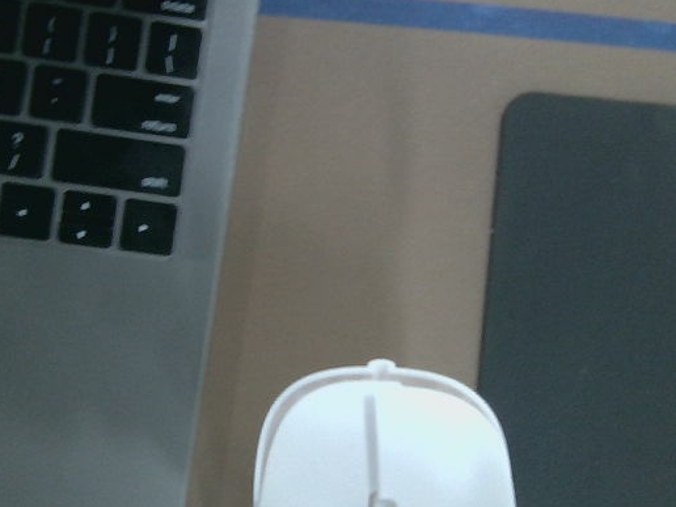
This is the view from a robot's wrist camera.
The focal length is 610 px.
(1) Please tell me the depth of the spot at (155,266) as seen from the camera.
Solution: ~0.197 m
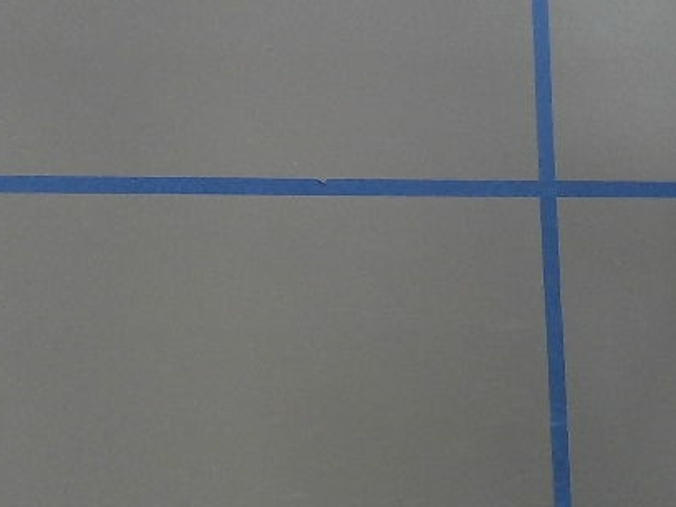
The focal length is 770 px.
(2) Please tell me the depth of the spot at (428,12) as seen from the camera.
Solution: ~0.471 m
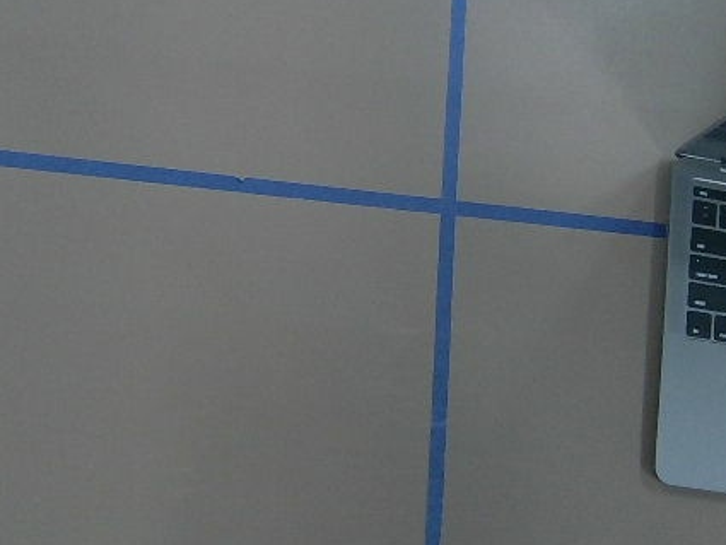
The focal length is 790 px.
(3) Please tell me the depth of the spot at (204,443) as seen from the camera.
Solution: ~0.465 m
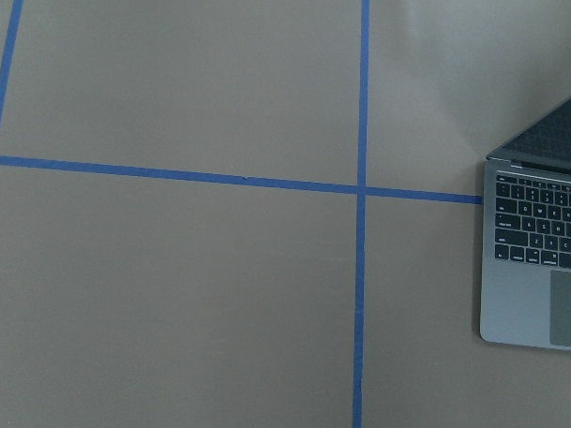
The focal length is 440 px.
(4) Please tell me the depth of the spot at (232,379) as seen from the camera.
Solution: ~0.451 m
